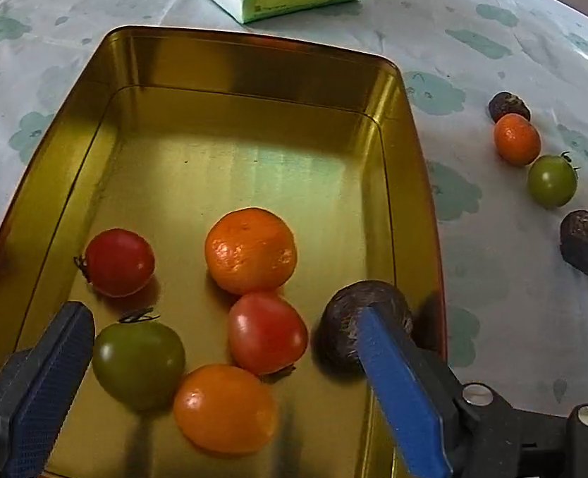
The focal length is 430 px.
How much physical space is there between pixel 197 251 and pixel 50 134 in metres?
0.091

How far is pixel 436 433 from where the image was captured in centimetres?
7.3

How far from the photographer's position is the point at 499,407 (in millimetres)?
76

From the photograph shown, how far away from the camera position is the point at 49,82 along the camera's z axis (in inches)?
9.98

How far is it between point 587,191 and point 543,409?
184 millimetres

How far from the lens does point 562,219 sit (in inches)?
10.52

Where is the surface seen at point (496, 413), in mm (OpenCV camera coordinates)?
(41, 35, 74)

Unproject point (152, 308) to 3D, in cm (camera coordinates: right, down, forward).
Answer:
(-6.4, 3.3, 19.1)

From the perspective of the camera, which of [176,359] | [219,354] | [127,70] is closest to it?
[176,359]

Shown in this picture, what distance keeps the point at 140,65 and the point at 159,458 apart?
22.0 centimetres

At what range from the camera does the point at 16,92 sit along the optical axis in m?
0.244

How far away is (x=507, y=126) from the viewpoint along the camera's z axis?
0.268m

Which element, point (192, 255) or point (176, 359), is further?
point (192, 255)

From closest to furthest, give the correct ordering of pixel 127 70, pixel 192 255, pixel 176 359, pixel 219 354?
pixel 176 359, pixel 219 354, pixel 192 255, pixel 127 70

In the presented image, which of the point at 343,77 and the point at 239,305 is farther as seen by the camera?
the point at 343,77

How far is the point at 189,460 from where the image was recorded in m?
0.160

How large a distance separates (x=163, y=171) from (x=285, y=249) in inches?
3.66

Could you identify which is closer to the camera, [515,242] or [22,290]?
[22,290]

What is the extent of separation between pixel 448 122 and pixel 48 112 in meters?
0.277

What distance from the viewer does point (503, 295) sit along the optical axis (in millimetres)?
228

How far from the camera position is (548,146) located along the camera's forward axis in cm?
30.4

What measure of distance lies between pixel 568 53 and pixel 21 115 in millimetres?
562

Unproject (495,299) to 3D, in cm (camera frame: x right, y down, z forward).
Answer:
(11.4, 3.6, 22.6)
